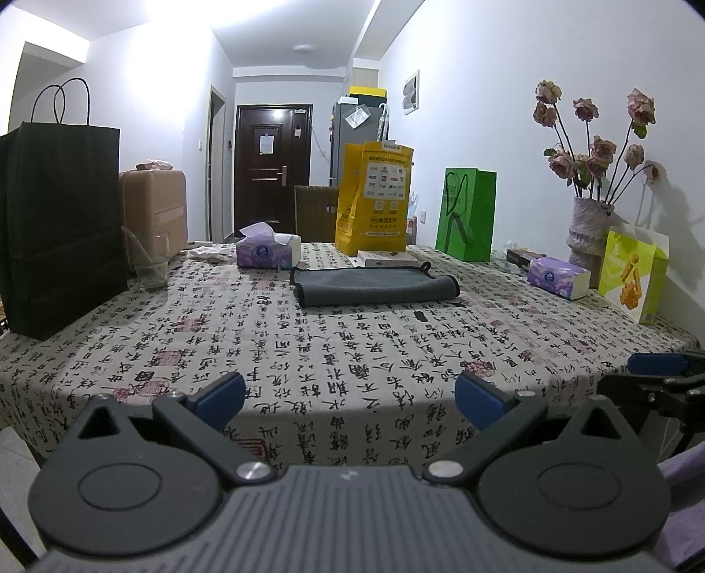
[request] camera distance: the spot at 271,83 less than the spot at 379,324?
[reply] Nope.
[request] Find out if the spot at 605,199 is farther than 40 cm from the camera
[reply] Yep.
[request] How far does the spot at 473,55 lie from the point of view of this shot? A rough figure will do.
[reply] 136 cm.
[request] Can you estimate how far the spot at 218,397 is from the spot at 561,132? A rough figure will do.
[reply] 124 cm.
[request] Please estimate how far the spot at 605,199 lies from the spot at 271,83. A rough figure will do.
[reply] 502 cm.
[request] Tell me: the spot at 408,53 or the spot at 561,132, which is nearer the camera?
[reply] The spot at 561,132.
